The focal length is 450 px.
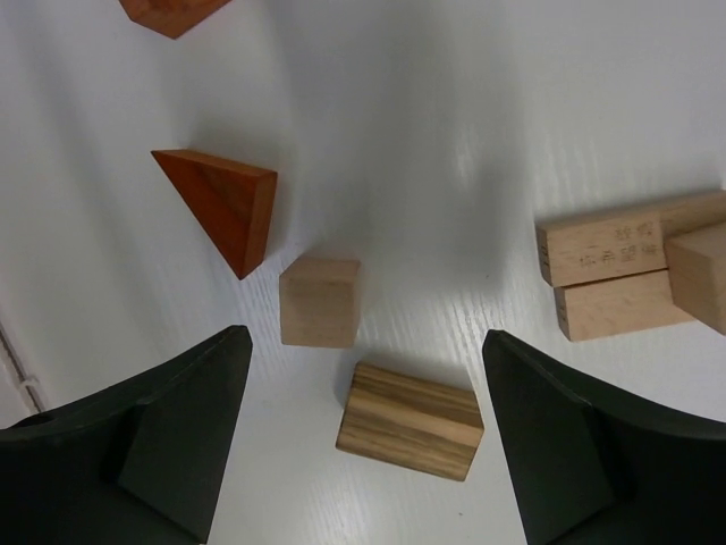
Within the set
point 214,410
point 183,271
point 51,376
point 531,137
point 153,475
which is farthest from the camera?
point 51,376

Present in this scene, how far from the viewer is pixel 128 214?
0.665 feet

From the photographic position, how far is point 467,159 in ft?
0.602

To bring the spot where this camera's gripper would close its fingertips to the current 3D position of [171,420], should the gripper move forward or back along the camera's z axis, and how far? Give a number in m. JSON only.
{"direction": "back", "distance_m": 0.055}

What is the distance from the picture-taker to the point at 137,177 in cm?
19.7

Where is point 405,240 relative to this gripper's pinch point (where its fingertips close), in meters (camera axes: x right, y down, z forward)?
(0.018, -0.038, 0.047)

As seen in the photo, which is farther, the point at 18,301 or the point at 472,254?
the point at 18,301

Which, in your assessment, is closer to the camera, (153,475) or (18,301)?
(153,475)

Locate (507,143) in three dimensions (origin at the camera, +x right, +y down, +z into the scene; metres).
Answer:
(0.055, -0.054, 0.181)

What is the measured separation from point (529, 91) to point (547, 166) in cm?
3.0

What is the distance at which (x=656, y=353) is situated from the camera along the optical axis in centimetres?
20.1

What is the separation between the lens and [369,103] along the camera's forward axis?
7.11 inches

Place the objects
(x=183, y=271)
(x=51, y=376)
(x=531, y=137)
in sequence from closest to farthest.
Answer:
(x=531, y=137), (x=183, y=271), (x=51, y=376)

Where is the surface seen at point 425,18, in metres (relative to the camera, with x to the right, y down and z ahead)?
(0.021, -0.099, 0.170)

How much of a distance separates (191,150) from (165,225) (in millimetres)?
37

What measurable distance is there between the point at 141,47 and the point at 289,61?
0.062m

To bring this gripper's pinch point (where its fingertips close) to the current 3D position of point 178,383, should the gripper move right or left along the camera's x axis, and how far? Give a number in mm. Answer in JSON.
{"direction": "left", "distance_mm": 39}

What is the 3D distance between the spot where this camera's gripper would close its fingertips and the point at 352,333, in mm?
31

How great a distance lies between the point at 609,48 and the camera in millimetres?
167

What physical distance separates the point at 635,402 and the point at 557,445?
0.70 inches

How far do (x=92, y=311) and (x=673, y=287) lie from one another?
262 millimetres

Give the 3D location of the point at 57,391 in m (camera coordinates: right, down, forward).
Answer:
(-0.166, 0.060, 0.234)

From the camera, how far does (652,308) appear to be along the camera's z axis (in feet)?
0.596

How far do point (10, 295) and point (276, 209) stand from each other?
14.5 cm

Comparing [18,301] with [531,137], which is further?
[18,301]

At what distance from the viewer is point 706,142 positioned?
0.174 meters

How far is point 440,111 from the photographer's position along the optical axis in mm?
179
